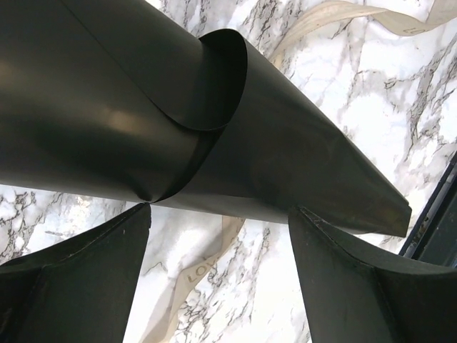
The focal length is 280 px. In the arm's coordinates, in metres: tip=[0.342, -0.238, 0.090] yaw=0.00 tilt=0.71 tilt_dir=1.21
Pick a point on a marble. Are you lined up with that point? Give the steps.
Marble: pixel (384, 86)
Spot straight below the gripper: (216, 207)
Offset right in the image ≈ 0.172 m
Offset up in the image ≈ 0.073 m
Image right, in the arm's axes = (cos(yaw), sin(yaw)) = (cos(0.00), sin(0.00)) = (1.000, 0.000)
Image up, in the arm's axes = (-sin(yaw), cos(yaw)) = (0.000, 1.000)
Move = offset right × image right + offset up × image up = 0.172 × (1.000, 0.000) + 0.073 × (0.000, 1.000) = (0.172, 0.073) m
Target = tip + move = (0.342, -0.238) + (0.172, 0.073) = (0.514, -0.165) m
Length of the move = √(0.172² + 0.073²) = 0.187 m
Lined up (within 0.02 m)? 0.187 ≥ 0.02, so no
